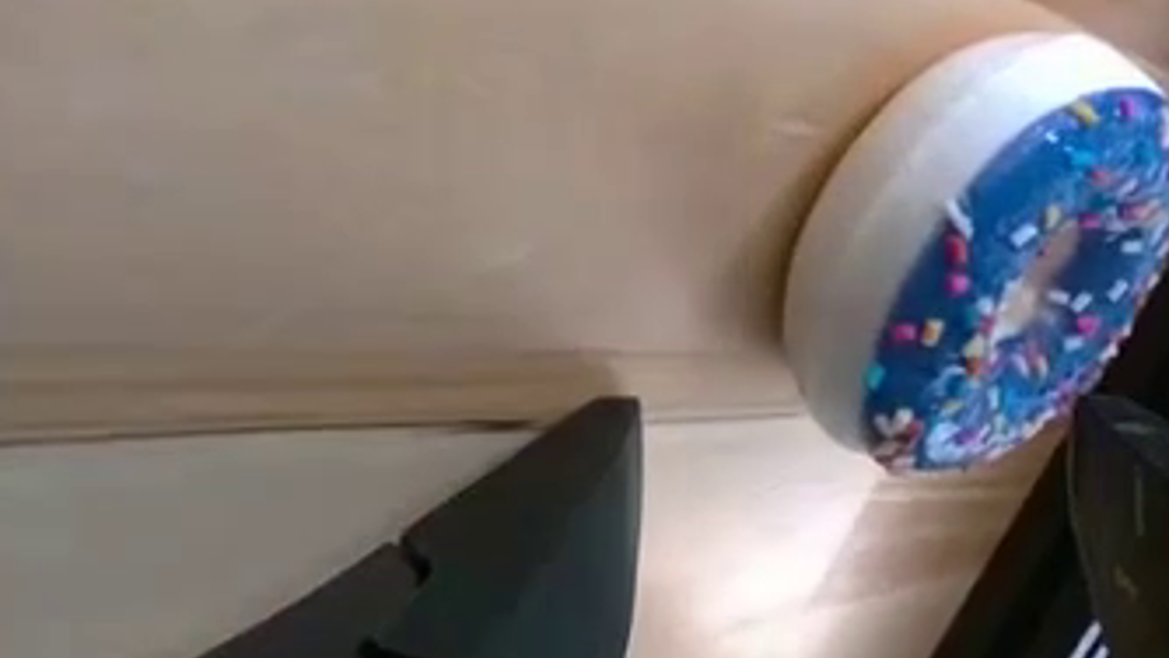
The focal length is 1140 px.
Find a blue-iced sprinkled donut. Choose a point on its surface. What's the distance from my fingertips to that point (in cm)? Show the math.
Where the fingertips would meet: at (868, 440), depth: about 10.9 cm
Blue-iced sprinkled donut: at (1002, 260), depth: about 11.7 cm
Ahead = object depth - fingertip depth = 11.7 - 10.9 = 0.8 cm
Right of the fingertips: about 1.4 cm
Down from the fingertips: about -1.7 cm
Straight-line distance = sqrt(ahead^2 + right^2 + down^2) = sqrt(0.8^2 + 1.4^2 + (-1.7)^2) = 2.3 cm
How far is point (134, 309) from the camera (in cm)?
8.3
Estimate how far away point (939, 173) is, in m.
0.11
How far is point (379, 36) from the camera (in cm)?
8.6
